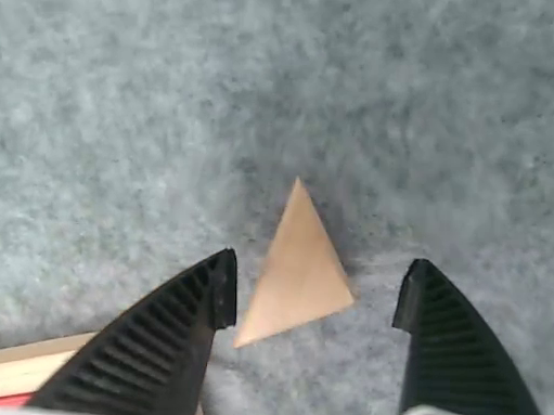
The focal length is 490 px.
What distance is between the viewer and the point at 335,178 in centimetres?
12.4

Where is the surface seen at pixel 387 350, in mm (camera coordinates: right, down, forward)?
(30, 39, 138)

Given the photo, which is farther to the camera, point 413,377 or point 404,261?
point 404,261

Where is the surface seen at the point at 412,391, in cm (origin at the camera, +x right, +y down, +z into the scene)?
(2.2, 3.1, 8.5)

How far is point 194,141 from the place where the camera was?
0.404 feet

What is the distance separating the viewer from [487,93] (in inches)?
4.58

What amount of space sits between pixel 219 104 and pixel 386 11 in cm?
4.4

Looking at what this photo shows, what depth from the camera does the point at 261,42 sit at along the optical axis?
11.5 cm

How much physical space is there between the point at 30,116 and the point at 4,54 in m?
0.02

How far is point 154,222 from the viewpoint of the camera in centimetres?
13.0

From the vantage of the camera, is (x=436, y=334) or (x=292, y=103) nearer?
(x=436, y=334)

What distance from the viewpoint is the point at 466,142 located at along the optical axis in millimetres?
120

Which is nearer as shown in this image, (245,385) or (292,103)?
(292,103)

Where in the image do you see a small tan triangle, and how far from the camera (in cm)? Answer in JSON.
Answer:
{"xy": [295, 269], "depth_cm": 12.5}

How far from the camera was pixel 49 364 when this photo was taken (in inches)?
5.37

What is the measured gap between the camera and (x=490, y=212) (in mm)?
125

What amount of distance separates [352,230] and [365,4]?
0.179 feet

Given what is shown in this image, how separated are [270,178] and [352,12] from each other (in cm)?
4.4
